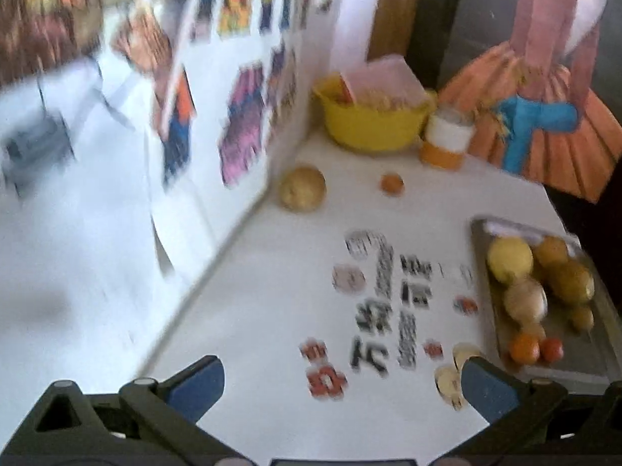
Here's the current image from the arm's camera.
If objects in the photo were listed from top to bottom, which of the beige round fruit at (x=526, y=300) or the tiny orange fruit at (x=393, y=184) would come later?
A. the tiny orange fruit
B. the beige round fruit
B.

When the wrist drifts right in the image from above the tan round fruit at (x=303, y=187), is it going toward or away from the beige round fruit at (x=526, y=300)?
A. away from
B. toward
B.

